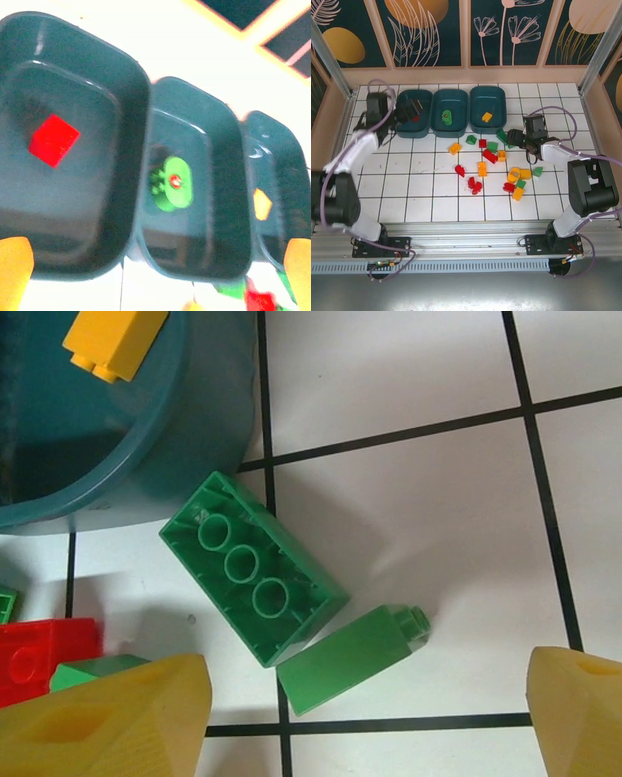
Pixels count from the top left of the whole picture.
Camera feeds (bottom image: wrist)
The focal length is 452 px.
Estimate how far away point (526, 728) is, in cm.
13.8
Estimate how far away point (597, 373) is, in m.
0.153
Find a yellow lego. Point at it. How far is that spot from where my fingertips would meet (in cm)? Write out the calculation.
Where the fingertips would meet: pixel (366, 674), depth ≈ 9.3 cm
Yellow lego: pixel (115, 326), depth ≈ 19.6 cm
Ahead = object depth - fingertip depth = 19.6 - 9.3 = 10.3 cm
Right of the fingertips ≈ -10.8 cm
Down from the fingertips ≈ -11.5 cm
Distance = sqrt(ahead^2 + right^2 + down^2) = sqrt(10.3^2 + (-10.8)^2 + (-11.5)^2) = 18.8 cm
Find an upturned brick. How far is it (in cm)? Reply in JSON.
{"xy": [252, 568], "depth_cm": 16.0}
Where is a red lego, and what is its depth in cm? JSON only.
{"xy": [39, 650], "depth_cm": 16.7}
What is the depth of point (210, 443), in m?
0.153
